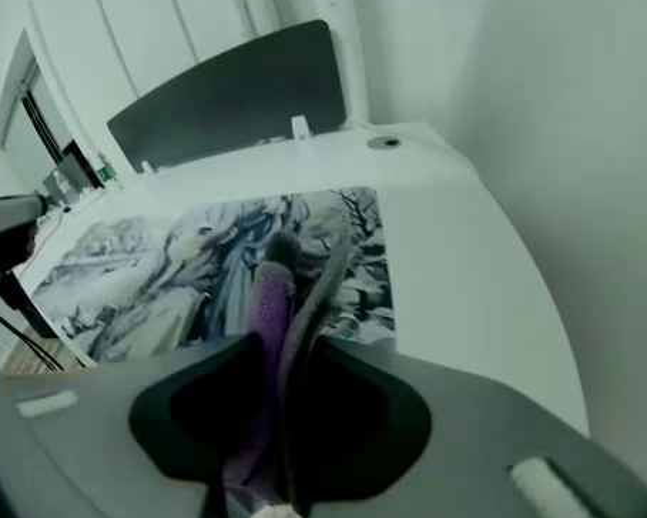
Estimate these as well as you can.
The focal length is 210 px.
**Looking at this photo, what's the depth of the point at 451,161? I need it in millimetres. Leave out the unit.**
310

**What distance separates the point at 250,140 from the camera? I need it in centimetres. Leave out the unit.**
49.9

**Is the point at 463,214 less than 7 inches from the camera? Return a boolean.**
False

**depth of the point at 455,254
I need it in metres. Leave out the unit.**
0.201

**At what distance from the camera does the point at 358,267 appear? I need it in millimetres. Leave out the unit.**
212

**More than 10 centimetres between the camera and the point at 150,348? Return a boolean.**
True

